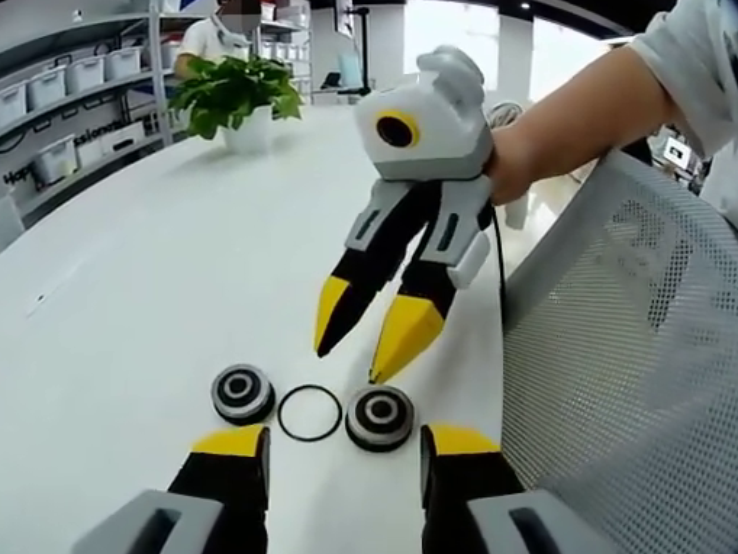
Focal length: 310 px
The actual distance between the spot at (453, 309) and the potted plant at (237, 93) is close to 71.0 cm.
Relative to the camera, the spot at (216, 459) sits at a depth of 7.3 cm.
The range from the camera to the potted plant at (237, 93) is 61.0 cm.
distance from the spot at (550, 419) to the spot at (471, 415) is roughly 6.7 cm
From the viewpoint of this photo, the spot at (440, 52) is 14.6 cm away.
